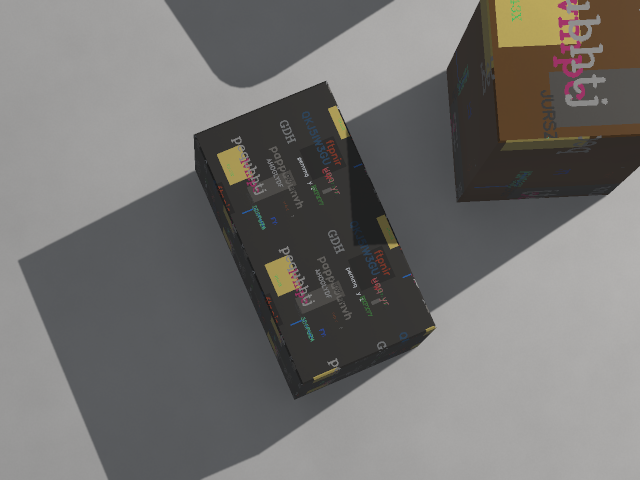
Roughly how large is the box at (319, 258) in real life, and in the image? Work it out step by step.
Actual span ≈ 12.9 cm
Opposite edges: (255, 109), (366, 367)
Apparent span = sqrt((366 - 255)^2 + (367 - 109)^2) = 281 px
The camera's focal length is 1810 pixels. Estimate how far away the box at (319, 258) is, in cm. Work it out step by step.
Distance from the camera = focal length * actual span / apparent span = 1810 * 12.9 / 281 = 83.1 cm
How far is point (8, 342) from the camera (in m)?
0.868
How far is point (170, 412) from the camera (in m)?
0.867
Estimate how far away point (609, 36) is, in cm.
77.3
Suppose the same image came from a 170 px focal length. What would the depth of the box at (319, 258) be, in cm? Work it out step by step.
Distance from the camera = focal length * actual span / apparent span = 170 * 12.9 / 281 = 7.8 cm
